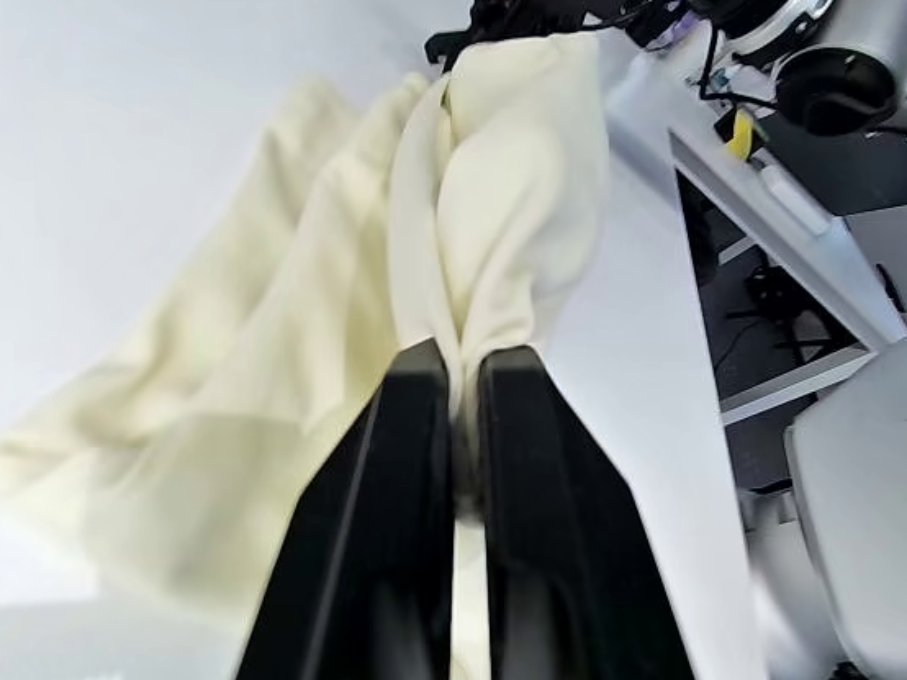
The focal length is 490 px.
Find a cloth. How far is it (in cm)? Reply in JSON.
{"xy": [433, 217], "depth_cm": 11.0}
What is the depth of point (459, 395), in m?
0.081
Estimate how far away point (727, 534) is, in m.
0.260
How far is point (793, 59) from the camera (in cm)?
30.2
